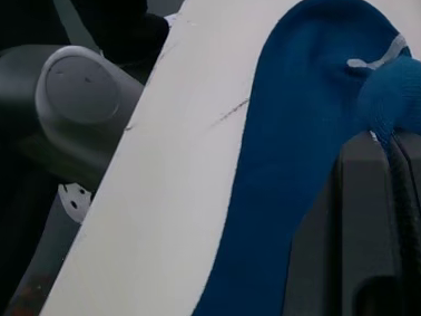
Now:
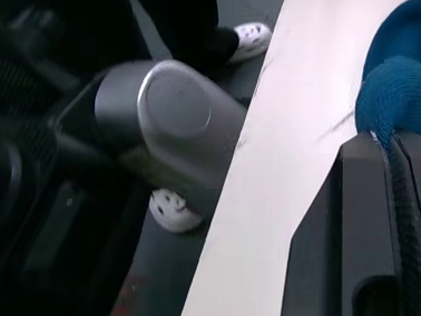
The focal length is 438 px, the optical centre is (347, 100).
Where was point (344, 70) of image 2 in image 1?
[242, 62]
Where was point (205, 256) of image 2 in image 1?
[80, 239]
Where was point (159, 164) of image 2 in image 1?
[59, 152]
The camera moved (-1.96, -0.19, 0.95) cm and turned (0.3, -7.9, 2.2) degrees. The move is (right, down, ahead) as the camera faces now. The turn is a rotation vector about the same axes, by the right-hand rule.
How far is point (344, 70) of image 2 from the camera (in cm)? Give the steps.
Same point in image 1: (242, 62)
Lens distortion: small
Corrected for the turn = (242, 62) rotated by (-0.3, 7.9, -2.2) degrees = (303, 68)
Shift in x = 303 − 344 = -41 px
Pixels from centre = 303 − 347 = -44 px
Depth = (focal length × move right − pixels from centre × move ahead) ÷ shift = (438 × (-1.96) − (-44) × 0.95) ÷ (-41) = (-858.48 − (-41.8)) ÷ (-41) = -816.68 ÷ (-41) = 19.9 cm
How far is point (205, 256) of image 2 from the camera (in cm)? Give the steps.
Same point in image 1: (80, 239)
Lens distortion: small
Corrected for the turn = (80, 239) rotated by (-0.3, 7.9, -2.2) degrees = (162, 240)
Shift in x = 162 − 205 = -43 px
Pixels from centre = 162 − 347 = -185 px
Depth = (focal length × move right − pixels from centre × move ahead) ÷ shift = (438 × (-1.96) − (-185) × 0.95) ÷ (-43) = (-858.48 − (-175.75)) ÷ (-43) = -682.73 ÷ (-43) = 15.9 cm
